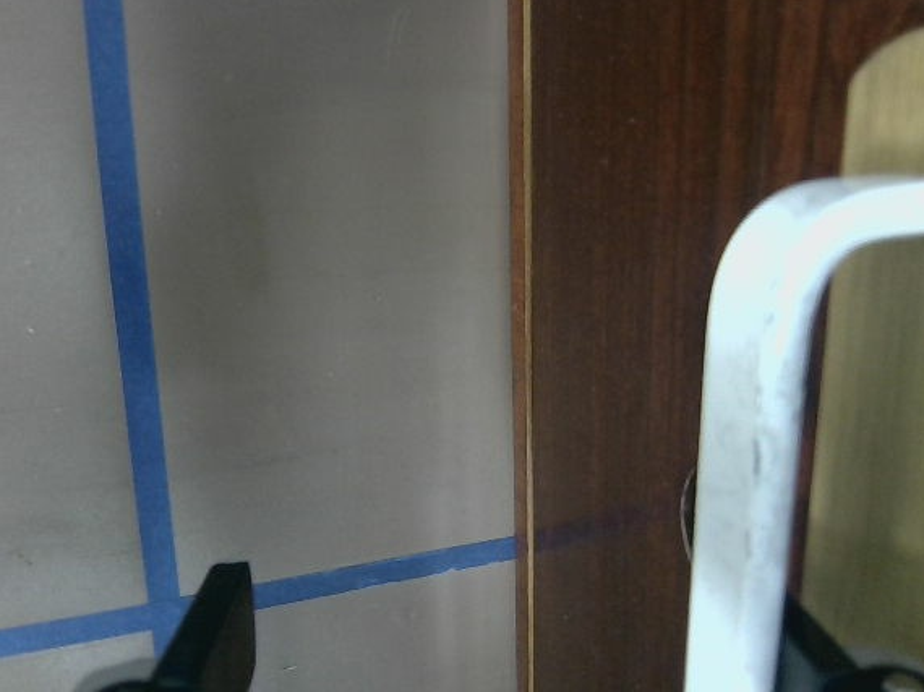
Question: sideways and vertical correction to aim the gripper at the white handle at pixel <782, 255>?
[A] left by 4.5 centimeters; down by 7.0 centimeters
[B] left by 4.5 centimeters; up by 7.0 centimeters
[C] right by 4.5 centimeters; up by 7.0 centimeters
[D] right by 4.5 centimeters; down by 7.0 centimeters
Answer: C

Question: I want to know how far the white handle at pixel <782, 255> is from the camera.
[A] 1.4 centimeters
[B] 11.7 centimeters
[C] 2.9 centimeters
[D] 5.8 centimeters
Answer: B

